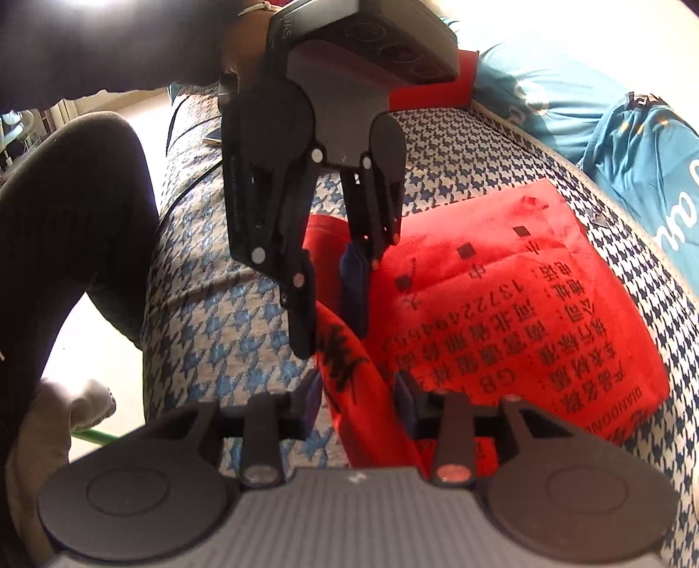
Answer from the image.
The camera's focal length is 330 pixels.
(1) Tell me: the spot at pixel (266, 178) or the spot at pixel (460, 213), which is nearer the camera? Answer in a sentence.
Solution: It's the spot at pixel (266, 178).
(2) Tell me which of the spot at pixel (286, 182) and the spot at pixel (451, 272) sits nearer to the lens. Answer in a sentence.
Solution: The spot at pixel (286, 182) is nearer.
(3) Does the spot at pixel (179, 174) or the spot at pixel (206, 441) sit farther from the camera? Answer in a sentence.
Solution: My answer is the spot at pixel (179, 174).
